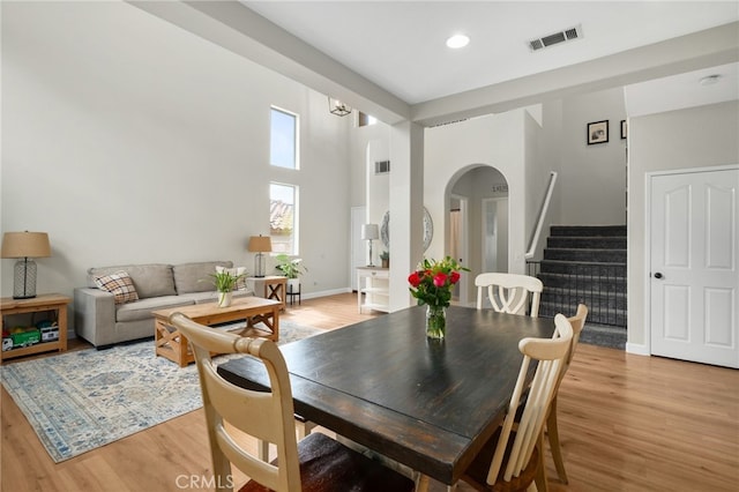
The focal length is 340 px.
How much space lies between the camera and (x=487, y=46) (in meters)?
2.68

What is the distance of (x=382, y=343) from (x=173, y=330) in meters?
2.77

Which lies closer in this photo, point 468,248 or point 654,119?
point 654,119

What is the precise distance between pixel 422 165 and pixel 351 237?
4385 mm

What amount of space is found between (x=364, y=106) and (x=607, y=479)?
11.1 feet

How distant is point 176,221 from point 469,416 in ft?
17.8

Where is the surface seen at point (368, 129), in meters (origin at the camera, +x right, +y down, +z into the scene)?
(-0.01, -2.73, 8.12)

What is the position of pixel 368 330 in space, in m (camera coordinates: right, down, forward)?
(0.00, 0.47, 1.90)

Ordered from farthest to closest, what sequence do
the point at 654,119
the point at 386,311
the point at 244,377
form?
the point at 386,311
the point at 654,119
the point at 244,377

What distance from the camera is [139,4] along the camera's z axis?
1956 mm

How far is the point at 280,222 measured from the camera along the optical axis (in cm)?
699

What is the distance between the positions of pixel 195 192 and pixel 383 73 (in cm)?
382

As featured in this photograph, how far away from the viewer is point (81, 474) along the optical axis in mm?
1808

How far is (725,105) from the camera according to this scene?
334 centimetres

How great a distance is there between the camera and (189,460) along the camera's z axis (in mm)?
1928

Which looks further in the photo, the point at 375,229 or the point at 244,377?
the point at 375,229

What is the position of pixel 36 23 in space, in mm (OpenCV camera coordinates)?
(-3877, -2587, 4012)

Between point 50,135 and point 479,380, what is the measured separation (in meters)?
5.37

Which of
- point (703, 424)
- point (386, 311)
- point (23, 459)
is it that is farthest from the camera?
point (386, 311)

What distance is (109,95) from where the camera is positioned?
15.0 feet

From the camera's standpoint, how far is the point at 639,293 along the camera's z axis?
3738 millimetres

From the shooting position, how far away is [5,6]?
3.82m

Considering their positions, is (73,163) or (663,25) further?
(73,163)
